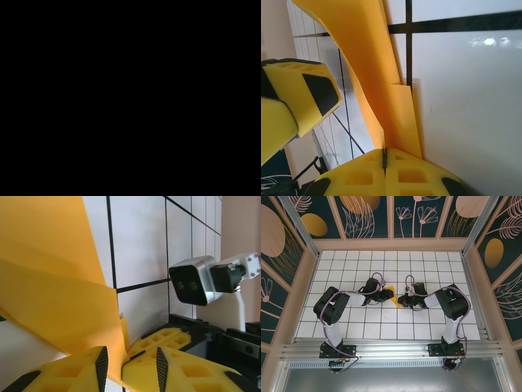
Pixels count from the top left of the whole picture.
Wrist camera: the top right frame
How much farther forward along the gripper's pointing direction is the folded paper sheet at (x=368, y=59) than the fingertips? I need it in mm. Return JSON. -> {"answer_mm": 18}
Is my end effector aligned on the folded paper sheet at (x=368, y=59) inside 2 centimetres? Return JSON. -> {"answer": false}
